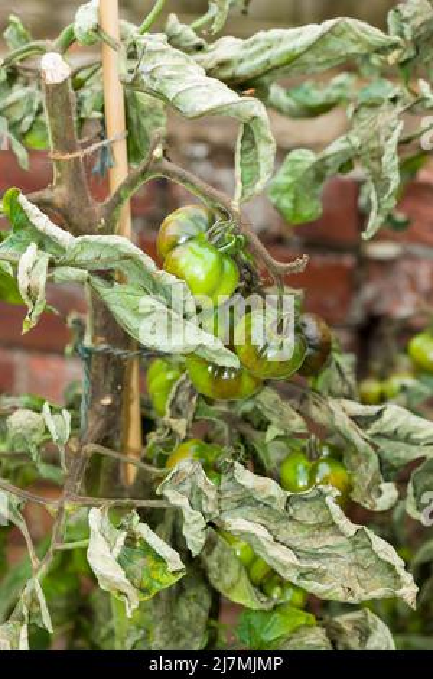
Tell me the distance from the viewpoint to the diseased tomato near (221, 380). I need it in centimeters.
Estimated at 108.8 cm.
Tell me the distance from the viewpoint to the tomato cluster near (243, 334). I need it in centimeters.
Estimated at 105.9 cm.
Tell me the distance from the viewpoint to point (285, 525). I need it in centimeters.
Estimated at 106.8 cm.
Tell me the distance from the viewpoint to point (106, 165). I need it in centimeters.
Estimated at 111.5 cm.
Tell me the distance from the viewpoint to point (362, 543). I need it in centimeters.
Estimated at 105.4 cm.
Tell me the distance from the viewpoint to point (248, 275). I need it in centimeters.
Estimated at 109.4 cm.
